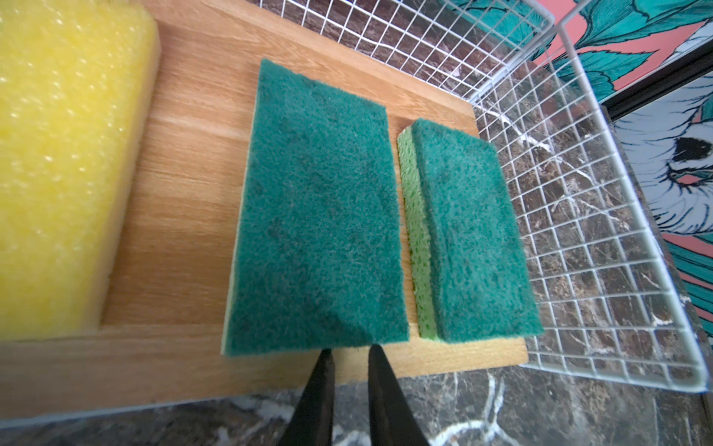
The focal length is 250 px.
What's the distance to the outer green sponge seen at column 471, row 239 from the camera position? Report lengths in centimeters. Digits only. 13.6
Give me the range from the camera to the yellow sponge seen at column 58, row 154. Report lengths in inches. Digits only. 2.9
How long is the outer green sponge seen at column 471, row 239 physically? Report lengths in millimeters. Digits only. 114
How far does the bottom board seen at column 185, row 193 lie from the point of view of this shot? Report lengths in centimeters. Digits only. 10.3
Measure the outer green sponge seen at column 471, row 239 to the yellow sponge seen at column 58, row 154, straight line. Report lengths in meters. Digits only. 0.167
